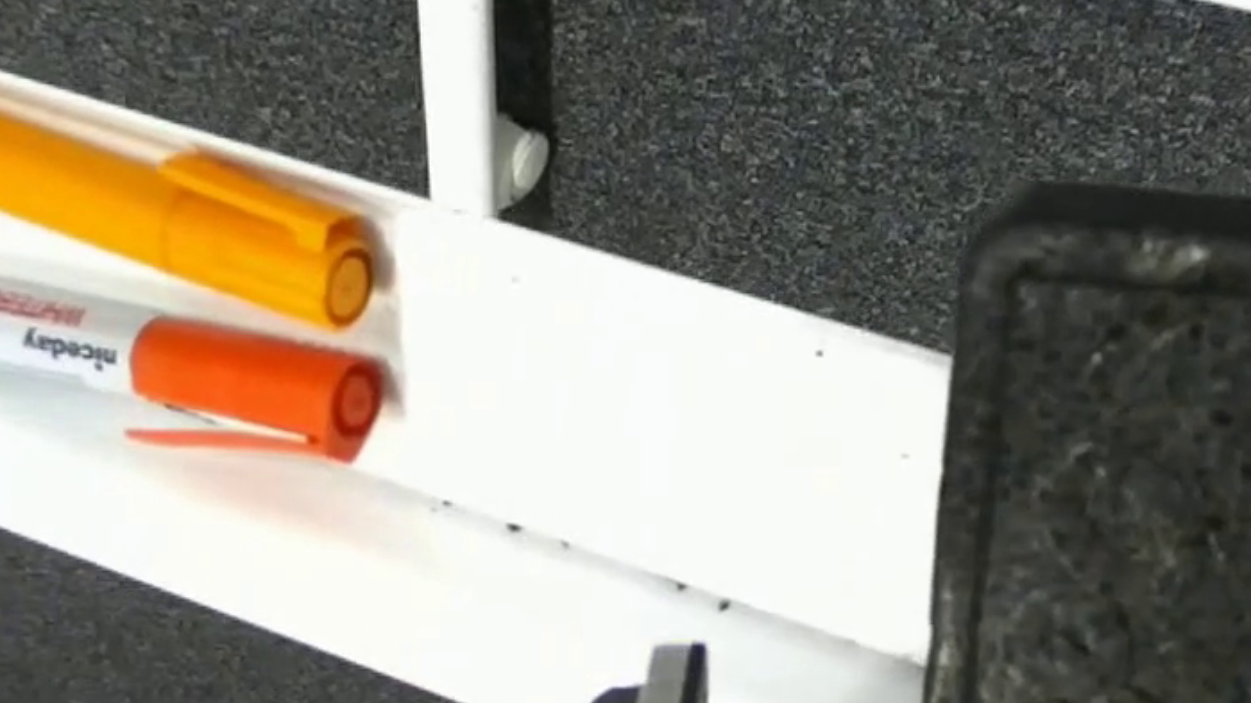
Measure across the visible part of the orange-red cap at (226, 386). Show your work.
Actual size ≈ 4.5 cm
Opposite edges: (132, 377), (381, 402)
Size in pixels = √((381 − 132)² + (402 − 377)²) = 250 px
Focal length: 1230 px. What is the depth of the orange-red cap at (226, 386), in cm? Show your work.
Depth = focal length × actual size ÷ size in pixels = 1230 × 4.5 ÷ 250 = 22.1 cm
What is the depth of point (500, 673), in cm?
22.6
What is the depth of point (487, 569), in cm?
22.9
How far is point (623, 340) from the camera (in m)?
0.196
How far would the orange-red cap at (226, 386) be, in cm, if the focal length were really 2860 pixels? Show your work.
Depth = focal length × actual size ÷ size in pixels = 2860 × 4.5 ÷ 250 = 51.5 cm
